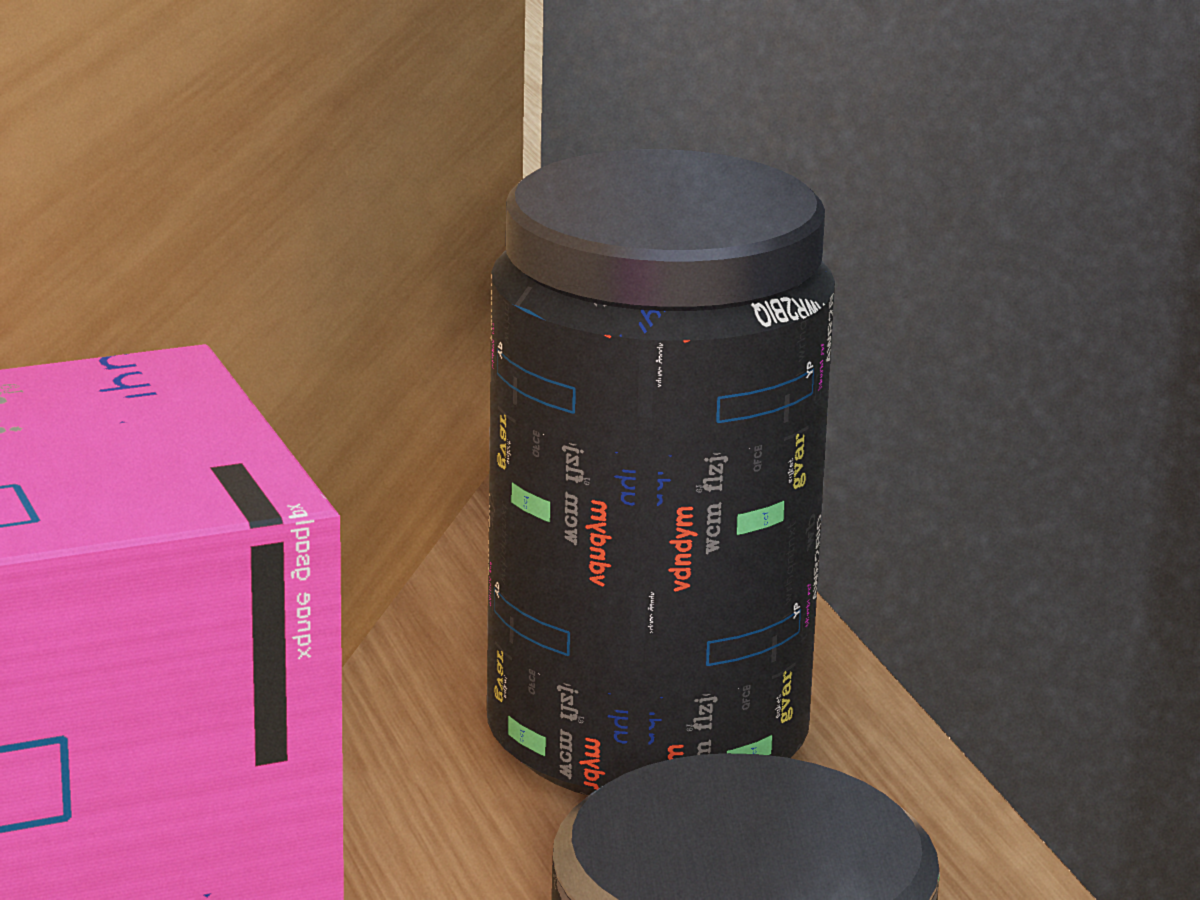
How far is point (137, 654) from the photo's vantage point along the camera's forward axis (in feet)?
1.56

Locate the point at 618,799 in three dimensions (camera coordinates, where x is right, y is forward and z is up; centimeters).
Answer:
(0.4, 72.1, -7.8)

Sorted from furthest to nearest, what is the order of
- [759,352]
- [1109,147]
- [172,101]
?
[1109,147]
[759,352]
[172,101]

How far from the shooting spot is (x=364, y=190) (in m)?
0.82

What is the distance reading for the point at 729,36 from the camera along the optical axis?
1.16 metres

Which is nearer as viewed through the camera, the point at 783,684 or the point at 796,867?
the point at 796,867

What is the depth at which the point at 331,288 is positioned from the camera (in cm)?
80.1

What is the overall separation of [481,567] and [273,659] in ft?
1.39

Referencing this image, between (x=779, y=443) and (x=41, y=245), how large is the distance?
20.1 centimetres

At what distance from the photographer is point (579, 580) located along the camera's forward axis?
0.76 m

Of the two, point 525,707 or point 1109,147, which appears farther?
point 1109,147

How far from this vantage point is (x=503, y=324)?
2.487ft

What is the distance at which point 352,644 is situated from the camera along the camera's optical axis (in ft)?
2.81

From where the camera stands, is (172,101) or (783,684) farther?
(783,684)

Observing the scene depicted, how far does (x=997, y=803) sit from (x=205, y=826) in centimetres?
34.2

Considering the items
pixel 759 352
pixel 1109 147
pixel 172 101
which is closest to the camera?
pixel 172 101

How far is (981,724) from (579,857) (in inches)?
13.67

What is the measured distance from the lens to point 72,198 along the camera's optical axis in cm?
63.9

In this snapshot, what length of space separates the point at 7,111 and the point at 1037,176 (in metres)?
0.41

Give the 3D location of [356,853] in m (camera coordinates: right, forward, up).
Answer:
(-0.058, 0.764, -0.096)

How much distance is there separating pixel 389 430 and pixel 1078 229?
0.686 ft

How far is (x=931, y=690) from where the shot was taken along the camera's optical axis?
105.6cm

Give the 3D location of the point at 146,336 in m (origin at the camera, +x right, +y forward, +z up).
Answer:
(-0.097, 0.686, 0.024)
